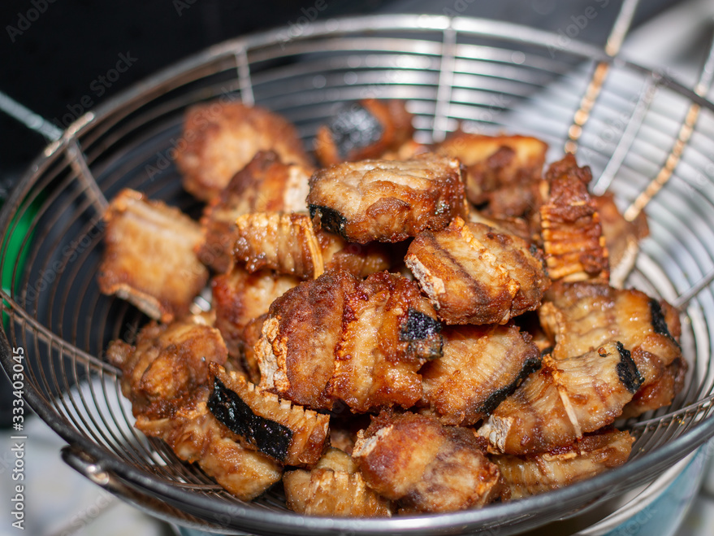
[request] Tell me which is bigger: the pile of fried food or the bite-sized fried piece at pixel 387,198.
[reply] The pile of fried food
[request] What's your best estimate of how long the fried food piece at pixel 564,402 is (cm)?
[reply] 4.6 centimetres
